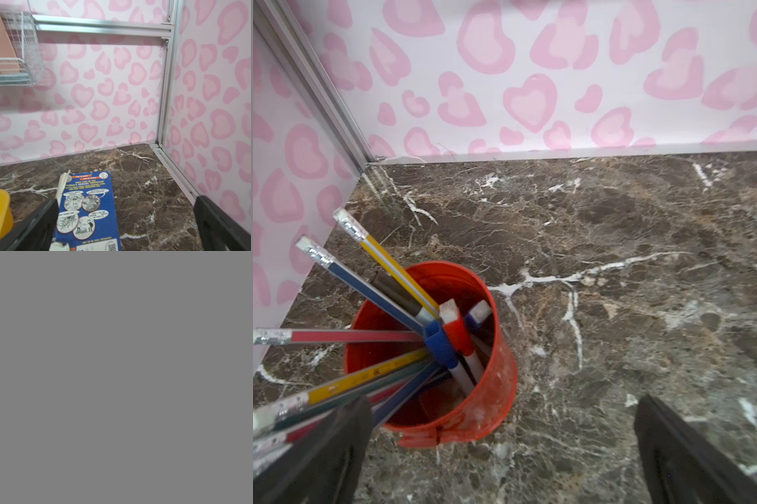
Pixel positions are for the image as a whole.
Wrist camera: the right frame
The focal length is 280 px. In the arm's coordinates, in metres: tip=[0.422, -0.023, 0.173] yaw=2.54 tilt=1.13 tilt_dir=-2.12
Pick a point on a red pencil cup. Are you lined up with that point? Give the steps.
Red pencil cup: pixel (482, 392)
Going straight down, the gripper lands at: (521, 451)
Offset right in the image: about -0.016 m
Offset up in the image: about 0.018 m
Image right, in the arm's axes = (cos(yaw), sin(yaw)) = (cos(2.54), sin(2.54)) = (-0.824, 0.566)
Image up, in the arm's axes = (-sin(yaw), cos(yaw)) = (-0.566, -0.824)
Move = offset right * image right + offset up * image up = -0.016 * (-0.824, 0.566) + 0.018 * (-0.566, -0.824) = (0.003, -0.024) m
New position = tip + move = (0.422, -0.023) + (0.003, -0.024) = (0.425, -0.047) m
Length of the move = sqrt(0.003^2 + (-0.024)^2) = 0.024 m
Lined up (within 0.02 m)? 0.024 >= 0.02, so no
